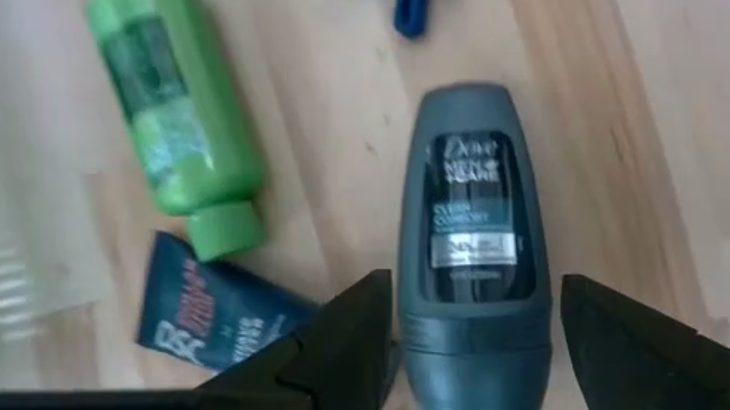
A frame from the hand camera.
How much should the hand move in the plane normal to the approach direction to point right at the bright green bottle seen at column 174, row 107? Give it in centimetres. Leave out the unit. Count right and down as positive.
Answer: -9.5, -3.3
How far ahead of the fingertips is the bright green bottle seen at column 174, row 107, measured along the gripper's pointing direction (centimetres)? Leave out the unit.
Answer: 6.1
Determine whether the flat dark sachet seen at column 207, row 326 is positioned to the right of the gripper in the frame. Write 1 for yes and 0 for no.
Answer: 0
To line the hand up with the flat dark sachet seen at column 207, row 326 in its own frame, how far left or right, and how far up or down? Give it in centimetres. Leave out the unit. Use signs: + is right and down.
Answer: -9.1, 4.3
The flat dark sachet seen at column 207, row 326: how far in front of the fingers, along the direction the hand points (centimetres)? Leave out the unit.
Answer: 4.9
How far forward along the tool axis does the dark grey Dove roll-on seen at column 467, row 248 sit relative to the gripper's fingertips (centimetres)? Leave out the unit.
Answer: 2.8
